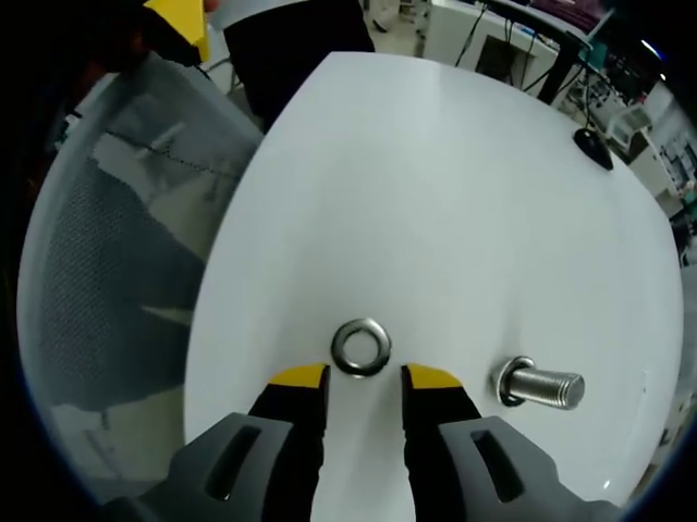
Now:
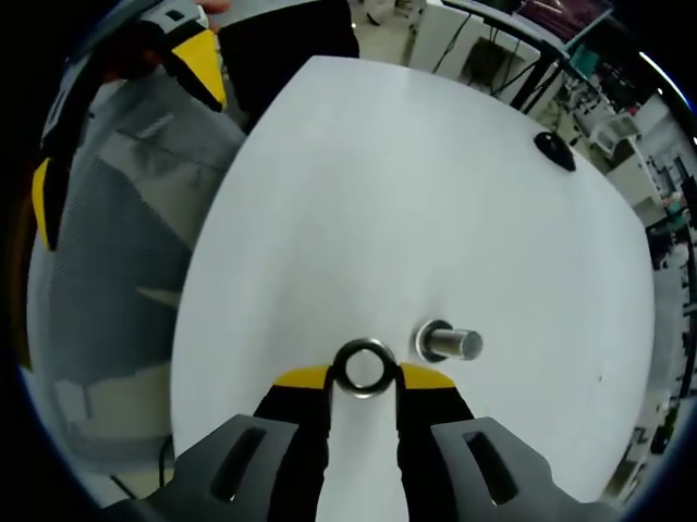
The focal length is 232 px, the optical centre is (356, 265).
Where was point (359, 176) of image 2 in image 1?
[408, 178]
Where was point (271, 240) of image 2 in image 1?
[301, 264]
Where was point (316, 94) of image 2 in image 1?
[340, 88]
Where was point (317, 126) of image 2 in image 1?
[347, 121]
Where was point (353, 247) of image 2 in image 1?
[411, 269]
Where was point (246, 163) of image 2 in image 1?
[262, 166]
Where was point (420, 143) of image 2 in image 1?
[468, 140]
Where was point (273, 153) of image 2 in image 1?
[296, 153]
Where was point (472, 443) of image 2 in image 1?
on the gripper
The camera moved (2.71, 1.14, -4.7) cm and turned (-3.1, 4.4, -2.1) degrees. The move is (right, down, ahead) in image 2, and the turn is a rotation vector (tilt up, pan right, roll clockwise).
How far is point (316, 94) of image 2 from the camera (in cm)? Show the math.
Match in image 1: (340, 88)
Lens distortion: too large to triangulate
Estimated depth ≈ 25.0 cm
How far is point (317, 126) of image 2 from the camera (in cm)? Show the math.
Match in image 1: (347, 121)
Lens distortion: too large to triangulate
Estimated depth ≈ 23.2 cm
